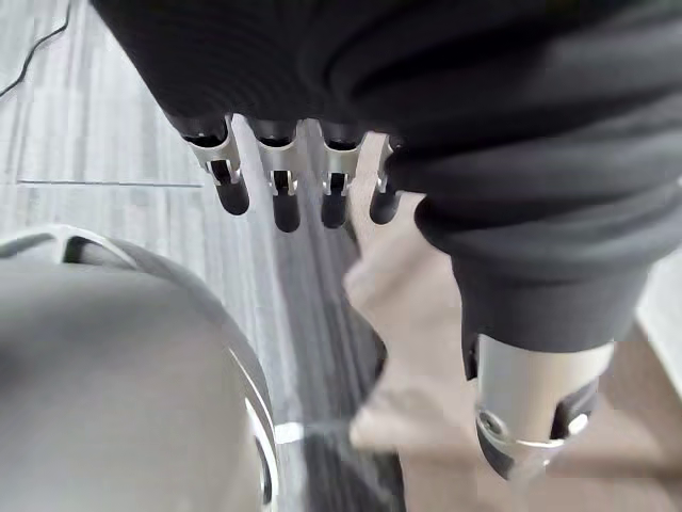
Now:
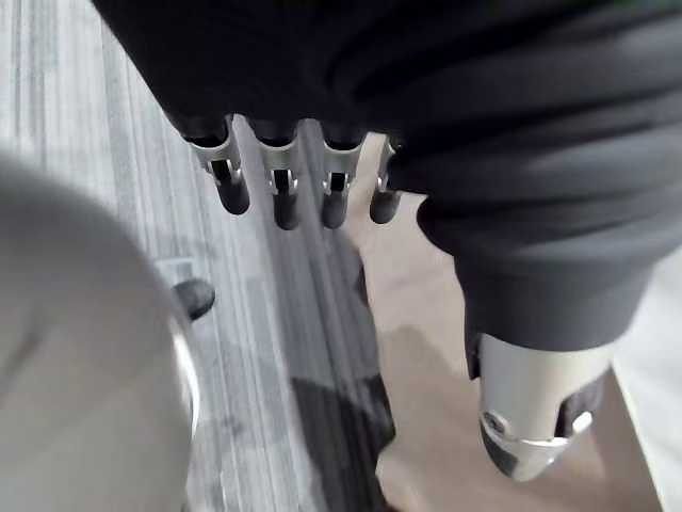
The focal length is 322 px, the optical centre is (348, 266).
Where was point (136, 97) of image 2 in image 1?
hidden
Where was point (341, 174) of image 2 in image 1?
on the gripper
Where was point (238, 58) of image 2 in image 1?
on the gripper
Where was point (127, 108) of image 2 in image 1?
hidden
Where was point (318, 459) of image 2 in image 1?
[307, 376]
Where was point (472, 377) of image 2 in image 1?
on the gripper
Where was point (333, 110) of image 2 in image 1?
on the gripper
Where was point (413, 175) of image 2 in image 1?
on the gripper
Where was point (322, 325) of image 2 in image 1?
[316, 262]
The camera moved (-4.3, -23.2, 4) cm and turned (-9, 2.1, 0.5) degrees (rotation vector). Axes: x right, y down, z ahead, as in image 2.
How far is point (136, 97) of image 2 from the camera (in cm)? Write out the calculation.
Match in image 1: hidden, so can't triangulate
Depth ≈ 64.5 cm
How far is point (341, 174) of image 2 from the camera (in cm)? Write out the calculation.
Match in image 1: it moves with the camera, so can't triangulate
Depth ≈ 16.0 cm
